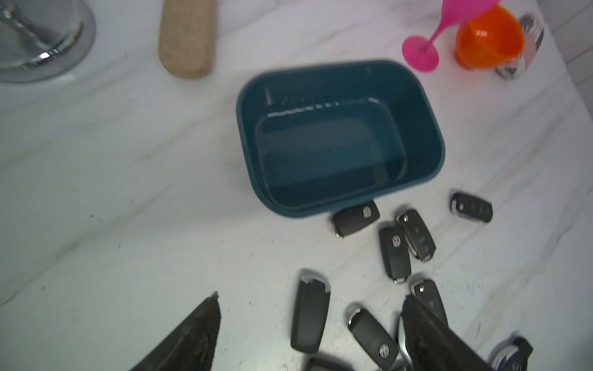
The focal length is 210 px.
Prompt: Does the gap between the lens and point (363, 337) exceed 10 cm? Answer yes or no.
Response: yes

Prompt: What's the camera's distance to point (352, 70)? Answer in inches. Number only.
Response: 10.7

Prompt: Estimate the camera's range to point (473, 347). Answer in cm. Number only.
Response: 28.4

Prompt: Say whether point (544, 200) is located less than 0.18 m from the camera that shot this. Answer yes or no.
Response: no

